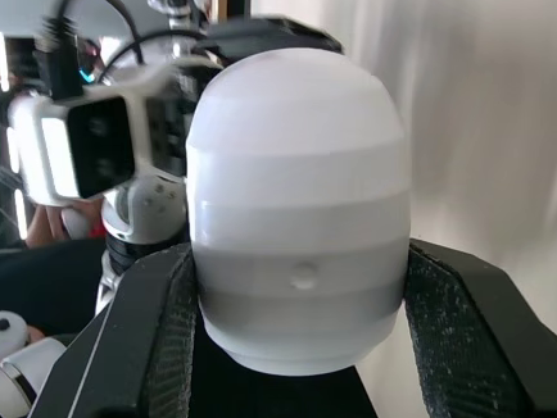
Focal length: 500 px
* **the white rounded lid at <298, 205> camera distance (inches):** 3
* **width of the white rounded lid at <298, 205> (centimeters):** 4
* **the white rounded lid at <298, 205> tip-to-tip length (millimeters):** 64
